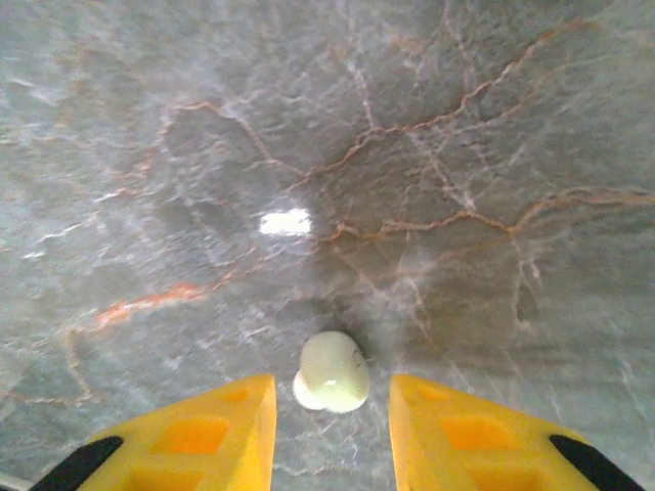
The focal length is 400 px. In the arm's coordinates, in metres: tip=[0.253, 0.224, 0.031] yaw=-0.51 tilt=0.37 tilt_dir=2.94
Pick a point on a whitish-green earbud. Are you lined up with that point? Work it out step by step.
Whitish-green earbud: at (331, 381)
Spot straight below the gripper: (333, 392)
Gap right in the picture ≈ -0.001 m
Gap up in the picture ≈ 0.003 m
Picture right, in the arm's axes = (cos(yaw), sin(yaw)) = (cos(-0.51), sin(-0.51)) = (0.873, -0.488)
Picture up, in the arm's axes = (-sin(yaw), cos(yaw)) = (0.488, 0.873)
Move = gap right × picture right + gap up × picture up = -0.001 × (0.873, -0.488) + 0.003 × (0.488, 0.873) = (0.001, 0.003) m
Goal = tip + move = (0.253, 0.224) + (0.001, 0.003) = (0.254, 0.227) m
Length of the move = √(0.001² + 0.003²) = 0.003 m
Lined up (within 0.02 m)? 0.003 < 0.02, so yes
